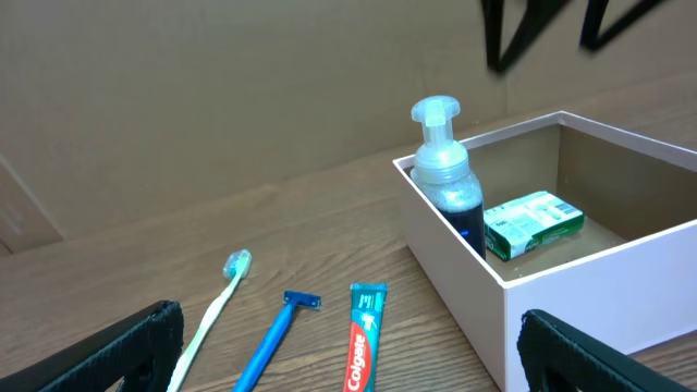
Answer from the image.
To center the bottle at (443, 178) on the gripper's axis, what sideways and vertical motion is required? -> right 0.072 meters, down 0.033 meters
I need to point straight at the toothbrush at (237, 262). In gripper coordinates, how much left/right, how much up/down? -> left 0.131 meters, down 0.178 meters
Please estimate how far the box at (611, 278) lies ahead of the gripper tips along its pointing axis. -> 0.086 meters
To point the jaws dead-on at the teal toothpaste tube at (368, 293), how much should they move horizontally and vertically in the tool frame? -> right 0.018 meters, down 0.155 meters
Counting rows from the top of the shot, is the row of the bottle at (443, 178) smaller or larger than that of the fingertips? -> smaller
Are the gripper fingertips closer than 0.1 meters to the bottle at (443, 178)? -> no
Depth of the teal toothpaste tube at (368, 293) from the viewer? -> 0.332 meters
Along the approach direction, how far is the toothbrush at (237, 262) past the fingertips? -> 0.266 meters
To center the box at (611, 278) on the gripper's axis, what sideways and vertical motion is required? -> right 0.147 meters, down 0.054 meters
